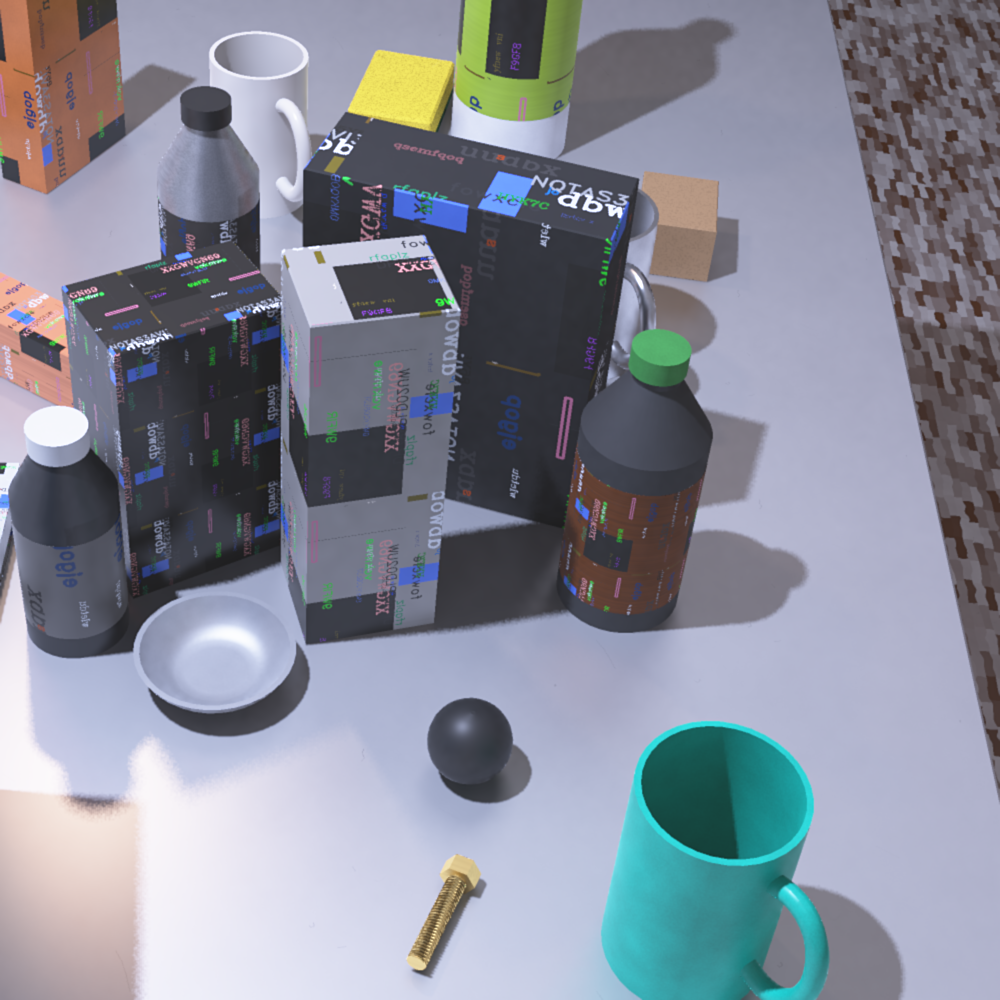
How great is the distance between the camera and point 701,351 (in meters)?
1.152

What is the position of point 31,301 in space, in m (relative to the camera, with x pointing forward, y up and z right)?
(1.057, 0.121, -0.286)

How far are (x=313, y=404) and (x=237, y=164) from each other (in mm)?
279

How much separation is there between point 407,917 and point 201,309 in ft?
1.026

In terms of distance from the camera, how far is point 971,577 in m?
2.187

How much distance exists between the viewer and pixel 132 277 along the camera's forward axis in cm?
87.7

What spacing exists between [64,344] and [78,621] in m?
0.212

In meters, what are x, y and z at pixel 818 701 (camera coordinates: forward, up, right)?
(0.930, -0.108, 0.171)

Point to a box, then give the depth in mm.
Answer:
(683,224), 1186 mm

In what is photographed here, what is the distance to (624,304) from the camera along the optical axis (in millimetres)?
1084

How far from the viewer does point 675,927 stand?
2.437 feet

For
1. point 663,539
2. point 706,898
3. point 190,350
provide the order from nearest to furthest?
point 706,898 → point 190,350 → point 663,539

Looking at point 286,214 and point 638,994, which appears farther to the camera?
point 286,214

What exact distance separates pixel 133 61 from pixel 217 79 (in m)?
0.239

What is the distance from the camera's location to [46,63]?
1.168 meters

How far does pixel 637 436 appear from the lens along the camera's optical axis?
0.873 meters

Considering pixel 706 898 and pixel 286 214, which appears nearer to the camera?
pixel 706 898

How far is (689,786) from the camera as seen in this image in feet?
2.591
